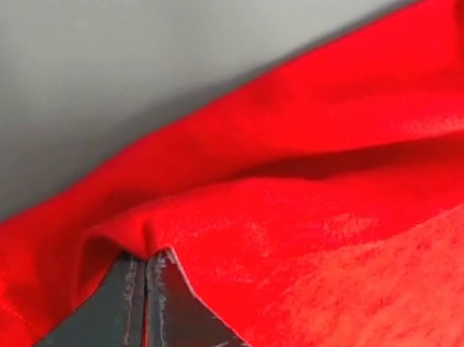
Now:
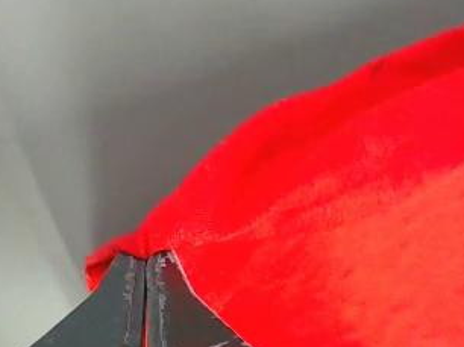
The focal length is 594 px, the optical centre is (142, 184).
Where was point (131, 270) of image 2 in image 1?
on the gripper
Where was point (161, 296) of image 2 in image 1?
on the gripper
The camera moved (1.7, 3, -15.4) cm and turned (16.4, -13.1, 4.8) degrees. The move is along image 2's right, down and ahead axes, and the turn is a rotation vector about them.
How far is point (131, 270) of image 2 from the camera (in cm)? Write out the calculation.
Match in image 1: it moves with the camera, so can't triangulate
Depth by eye: about 12.3 cm
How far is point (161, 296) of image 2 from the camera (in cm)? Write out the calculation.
Match in image 1: it moves with the camera, so can't triangulate
Depth by eye: about 10.7 cm
